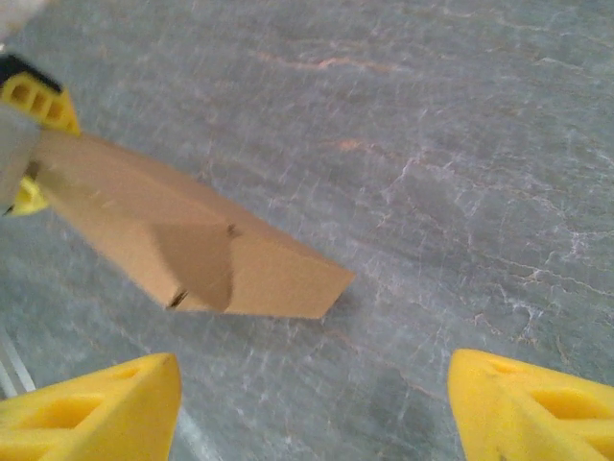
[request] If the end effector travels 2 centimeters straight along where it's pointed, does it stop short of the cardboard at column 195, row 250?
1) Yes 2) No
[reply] 1)
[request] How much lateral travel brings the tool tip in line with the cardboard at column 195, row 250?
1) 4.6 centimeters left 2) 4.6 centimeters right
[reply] 1)
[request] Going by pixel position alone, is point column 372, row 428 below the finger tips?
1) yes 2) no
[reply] 1)
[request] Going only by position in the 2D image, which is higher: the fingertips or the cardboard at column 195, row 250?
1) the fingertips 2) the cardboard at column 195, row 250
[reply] 2)
